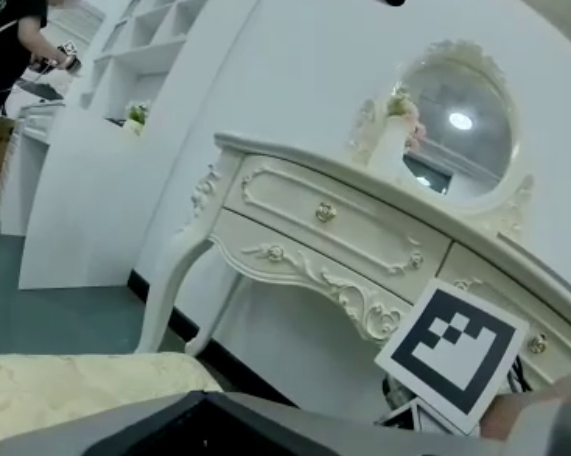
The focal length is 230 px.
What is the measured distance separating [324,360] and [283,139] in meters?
0.830

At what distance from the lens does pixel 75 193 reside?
2.165 feet

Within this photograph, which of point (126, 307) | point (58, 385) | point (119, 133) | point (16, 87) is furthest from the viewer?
point (16, 87)

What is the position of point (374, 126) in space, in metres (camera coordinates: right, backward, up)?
(0.306, -0.817, 0.338)

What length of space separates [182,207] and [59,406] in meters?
1.022

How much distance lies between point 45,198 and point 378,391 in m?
1.357

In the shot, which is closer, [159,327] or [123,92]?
[159,327]

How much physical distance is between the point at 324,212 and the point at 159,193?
0.951 metres

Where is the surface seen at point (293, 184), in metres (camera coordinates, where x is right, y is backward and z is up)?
(0.014, -0.424, 0.075)

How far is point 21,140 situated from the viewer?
27.27 inches

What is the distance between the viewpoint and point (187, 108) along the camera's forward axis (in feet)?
3.353

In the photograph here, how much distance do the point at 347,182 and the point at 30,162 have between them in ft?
4.791

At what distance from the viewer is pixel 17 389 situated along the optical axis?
0.065 meters

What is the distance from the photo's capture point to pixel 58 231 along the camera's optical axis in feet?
2.056

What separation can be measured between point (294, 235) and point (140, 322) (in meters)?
0.858

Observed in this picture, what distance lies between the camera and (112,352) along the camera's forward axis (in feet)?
1.881

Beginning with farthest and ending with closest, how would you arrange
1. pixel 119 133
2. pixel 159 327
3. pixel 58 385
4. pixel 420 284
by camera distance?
1. pixel 119 133
2. pixel 159 327
3. pixel 420 284
4. pixel 58 385

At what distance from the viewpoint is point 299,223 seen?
409mm

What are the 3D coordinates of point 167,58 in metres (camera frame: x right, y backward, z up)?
(-0.547, -1.065, 0.954)

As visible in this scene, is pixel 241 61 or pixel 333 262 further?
pixel 241 61

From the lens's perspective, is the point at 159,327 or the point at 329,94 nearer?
the point at 159,327

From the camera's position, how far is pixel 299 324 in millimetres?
811

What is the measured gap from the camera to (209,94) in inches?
42.91
